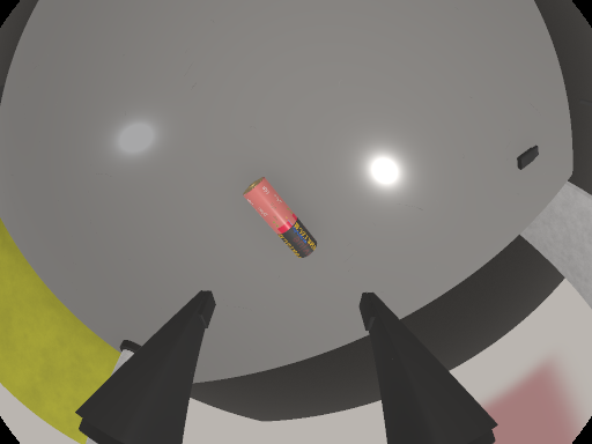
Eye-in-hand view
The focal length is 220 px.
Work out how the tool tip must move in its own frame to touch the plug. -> right by 0.262 metres, then up by 0.075 metres, then forward by 0.087 metres
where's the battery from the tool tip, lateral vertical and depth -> left by 0.007 metres, then up by 0.004 metres, then forward by 0.077 metres
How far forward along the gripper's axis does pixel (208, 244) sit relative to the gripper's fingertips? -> around 0.099 metres
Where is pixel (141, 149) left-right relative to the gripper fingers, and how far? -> left by 0.129 metres
